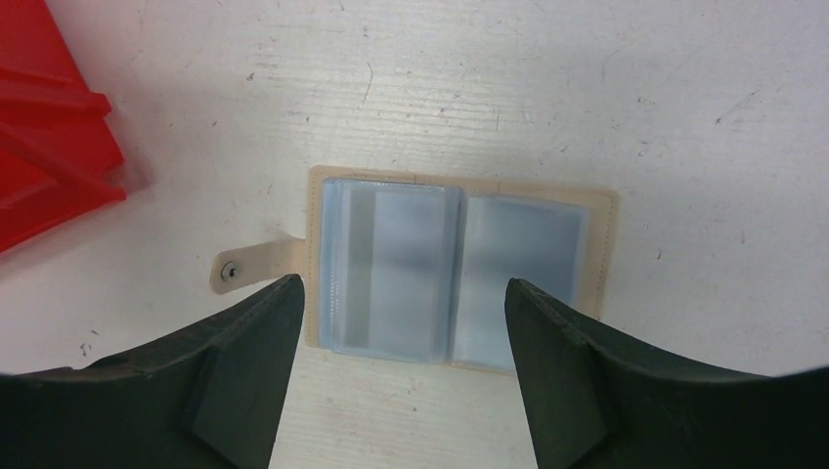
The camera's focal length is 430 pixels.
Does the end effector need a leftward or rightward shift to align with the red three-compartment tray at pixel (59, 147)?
Left

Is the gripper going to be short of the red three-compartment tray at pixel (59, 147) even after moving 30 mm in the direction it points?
Yes

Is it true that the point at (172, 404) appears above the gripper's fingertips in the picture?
No

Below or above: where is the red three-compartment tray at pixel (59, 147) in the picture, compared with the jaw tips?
Above

